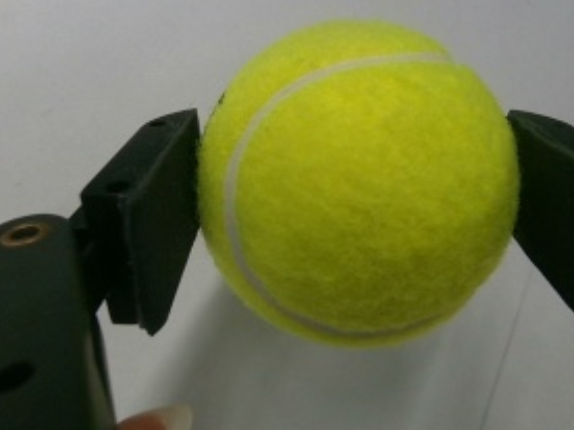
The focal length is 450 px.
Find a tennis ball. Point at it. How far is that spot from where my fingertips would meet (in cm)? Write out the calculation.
Where the fingertips would meet: pixel (342, 161), depth: about 10.8 cm
Tennis ball: pixel (356, 177), depth: about 7.7 cm
Ahead = object depth - fingertip depth = 7.7 - 10.8 = -3.1 cm
Right of the fingertips: about 0.1 cm
Down from the fingertips: about 0.4 cm
Straight-line distance = sqrt(ahead^2 + right^2 + down^2) = sqrt((-3.1)^2 + 0.1^2 + 0.4^2) = 3.1 cm
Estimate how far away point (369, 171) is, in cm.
7.7
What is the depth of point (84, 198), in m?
0.074
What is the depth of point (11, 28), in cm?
17.5
